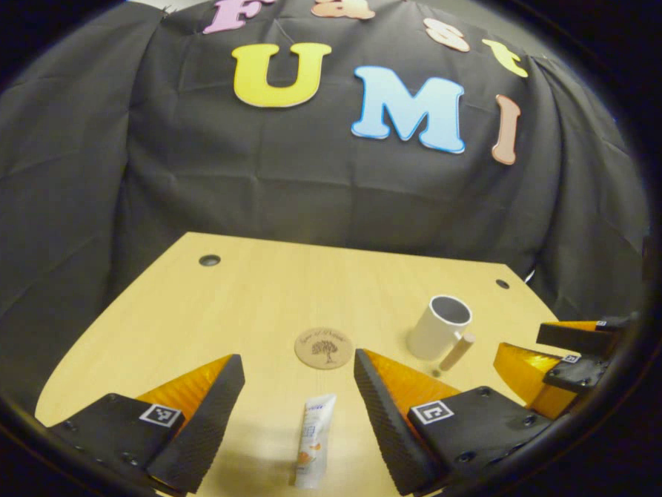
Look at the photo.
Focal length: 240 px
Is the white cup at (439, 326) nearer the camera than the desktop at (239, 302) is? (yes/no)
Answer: Yes
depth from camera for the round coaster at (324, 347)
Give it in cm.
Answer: About 36.4 cm.
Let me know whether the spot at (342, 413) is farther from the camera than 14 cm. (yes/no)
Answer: Yes
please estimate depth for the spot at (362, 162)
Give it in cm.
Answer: 79.2 cm from the camera.
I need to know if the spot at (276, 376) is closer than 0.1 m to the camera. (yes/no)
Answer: No
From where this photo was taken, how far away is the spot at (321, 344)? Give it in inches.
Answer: Depth: 14.6 in.
